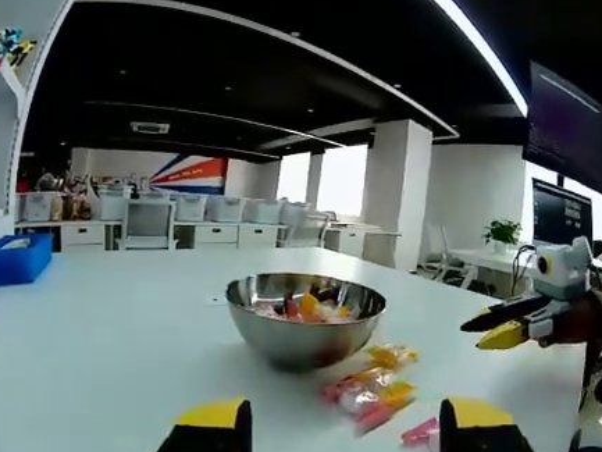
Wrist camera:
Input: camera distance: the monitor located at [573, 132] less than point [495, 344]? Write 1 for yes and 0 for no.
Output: 0
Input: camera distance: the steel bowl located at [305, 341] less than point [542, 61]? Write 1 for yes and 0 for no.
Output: 1
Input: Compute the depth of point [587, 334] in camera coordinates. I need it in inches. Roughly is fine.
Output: It's about 9 in away.
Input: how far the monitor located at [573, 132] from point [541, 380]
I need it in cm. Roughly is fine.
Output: Roughly 88 cm.
